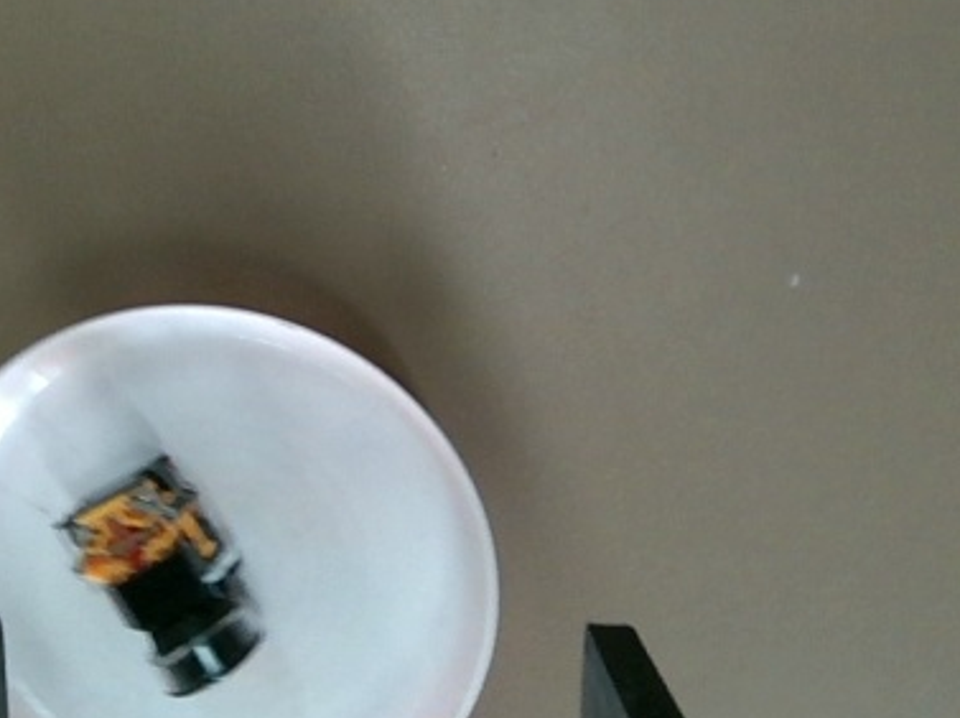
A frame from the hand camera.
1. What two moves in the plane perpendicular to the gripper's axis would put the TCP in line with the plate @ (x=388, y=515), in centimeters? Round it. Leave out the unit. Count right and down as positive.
+2, +3
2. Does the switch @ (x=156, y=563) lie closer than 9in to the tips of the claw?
yes
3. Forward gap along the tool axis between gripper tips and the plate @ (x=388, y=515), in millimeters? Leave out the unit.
141
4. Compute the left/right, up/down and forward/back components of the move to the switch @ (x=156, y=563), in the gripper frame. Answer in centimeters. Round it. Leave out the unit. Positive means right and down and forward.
-5, +4, +12
